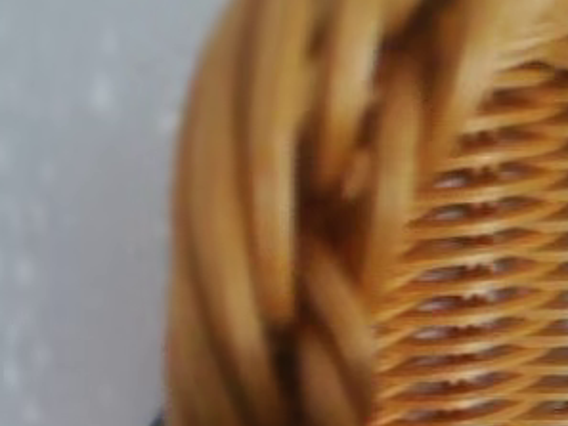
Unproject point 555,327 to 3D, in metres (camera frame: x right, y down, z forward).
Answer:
(0.042, 0.018, 0.154)

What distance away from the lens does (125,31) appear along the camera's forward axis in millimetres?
166

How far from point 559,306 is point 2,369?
98mm

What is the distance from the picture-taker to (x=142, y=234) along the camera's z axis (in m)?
0.177

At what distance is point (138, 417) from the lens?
18.8 centimetres

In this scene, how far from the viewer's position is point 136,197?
0.175 metres

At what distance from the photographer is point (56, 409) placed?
0.183 m

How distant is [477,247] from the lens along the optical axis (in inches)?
5.82

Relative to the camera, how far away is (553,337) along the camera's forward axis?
155 millimetres

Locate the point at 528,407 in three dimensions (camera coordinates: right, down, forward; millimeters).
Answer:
(39, 31, 157)

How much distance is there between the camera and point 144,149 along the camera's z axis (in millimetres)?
173

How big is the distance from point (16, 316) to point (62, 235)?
0.056ft

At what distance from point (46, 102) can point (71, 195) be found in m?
0.017

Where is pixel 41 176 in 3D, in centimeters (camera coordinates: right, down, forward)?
(-4.2, -0.6, 16.9)

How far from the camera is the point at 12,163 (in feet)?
0.548
